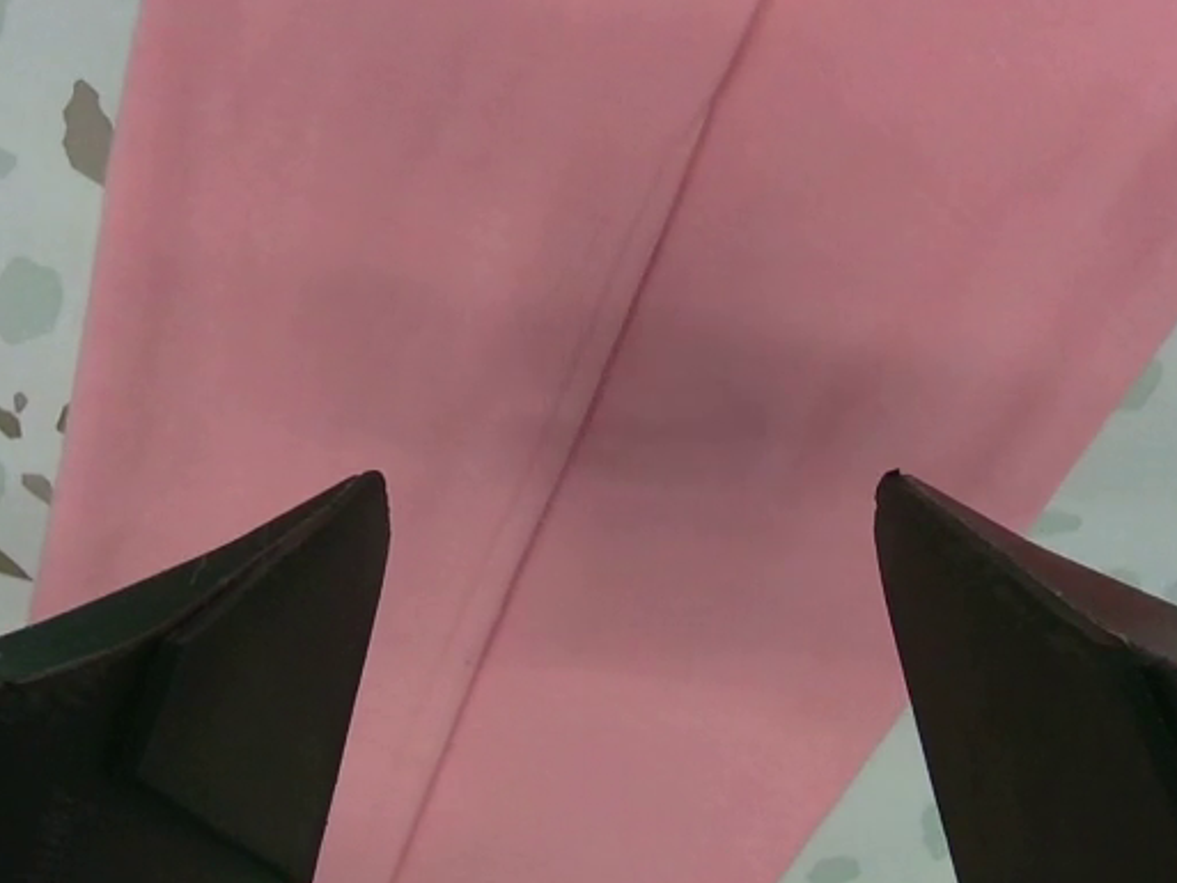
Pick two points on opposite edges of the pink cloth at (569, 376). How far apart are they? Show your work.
Real size ≈ 22.8 cm
Opposite edges: (79, 376), (1132, 376)
Size in the image = 1132 − 79 = 1053 px
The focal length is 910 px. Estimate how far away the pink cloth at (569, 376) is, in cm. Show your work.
Distance = focal length × real size ÷ size in the image = 910 × 22.8 ÷ 1053 = 19.7 cm
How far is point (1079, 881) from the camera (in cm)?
8.2
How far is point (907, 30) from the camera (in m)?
0.168
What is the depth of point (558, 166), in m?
0.179
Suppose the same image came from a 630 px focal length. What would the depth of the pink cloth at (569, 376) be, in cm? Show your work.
Distance = focal length × real size ÷ size in the image = 630 × 22.8 ÷ 1053 = 13.6 cm
